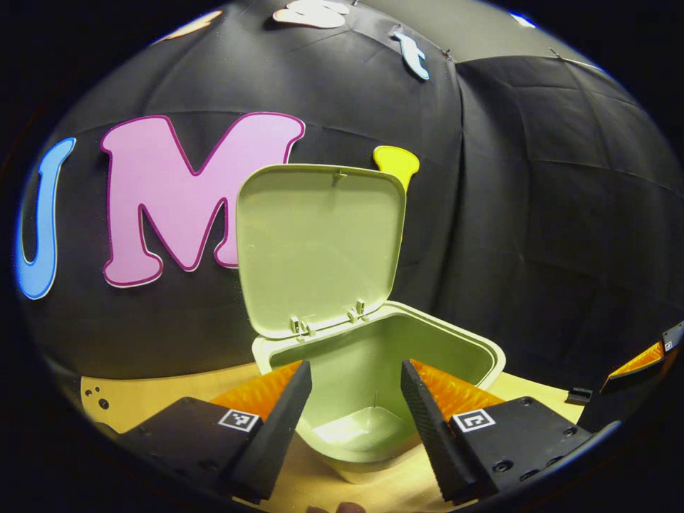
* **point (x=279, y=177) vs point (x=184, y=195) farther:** point (x=184, y=195)
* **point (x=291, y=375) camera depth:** 119 millimeters
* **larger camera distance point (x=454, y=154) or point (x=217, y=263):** point (x=454, y=154)
